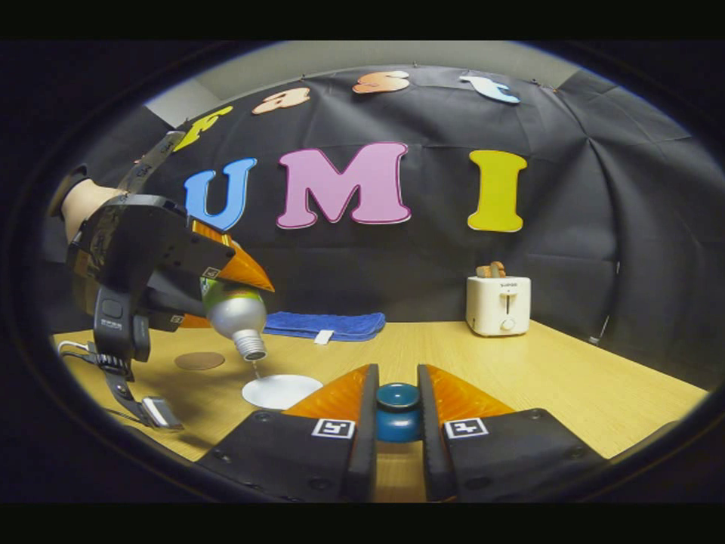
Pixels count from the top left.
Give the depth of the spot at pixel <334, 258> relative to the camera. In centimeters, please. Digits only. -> 60.6
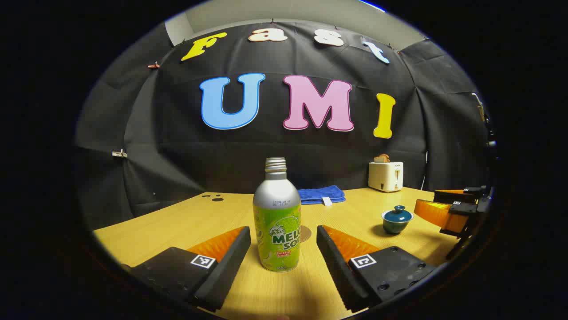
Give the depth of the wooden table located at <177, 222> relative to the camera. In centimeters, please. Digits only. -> 26.7
